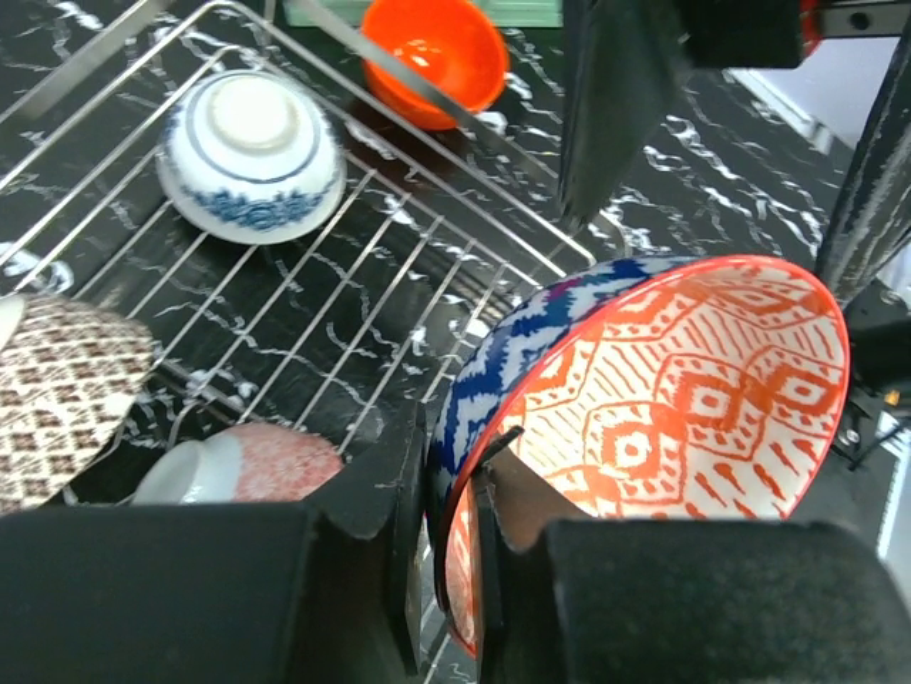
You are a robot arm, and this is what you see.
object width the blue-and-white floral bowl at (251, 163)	11.0 centimeters
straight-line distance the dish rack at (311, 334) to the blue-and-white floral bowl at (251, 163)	11.9 centimeters
